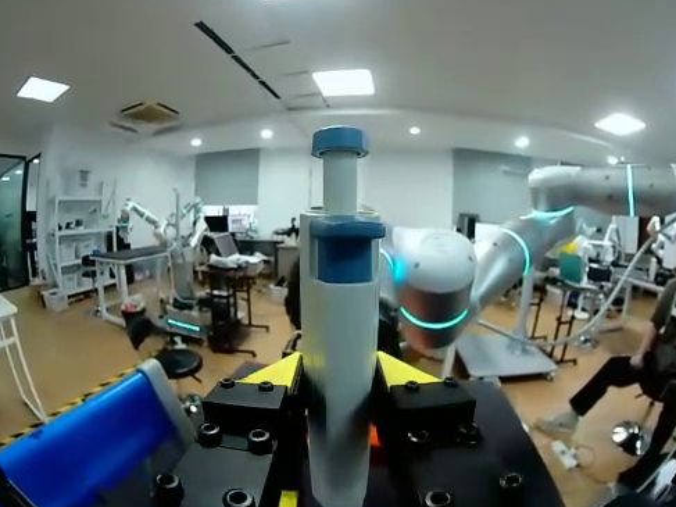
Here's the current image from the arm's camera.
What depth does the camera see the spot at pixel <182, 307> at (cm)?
About 246.6 cm.
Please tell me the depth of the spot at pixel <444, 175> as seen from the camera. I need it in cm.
About 502.5 cm.
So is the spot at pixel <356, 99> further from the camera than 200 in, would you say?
No.
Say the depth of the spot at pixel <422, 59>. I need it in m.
About 2.166 m.
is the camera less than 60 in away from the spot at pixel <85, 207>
No.
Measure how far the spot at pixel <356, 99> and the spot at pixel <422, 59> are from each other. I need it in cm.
About 127.3 cm.
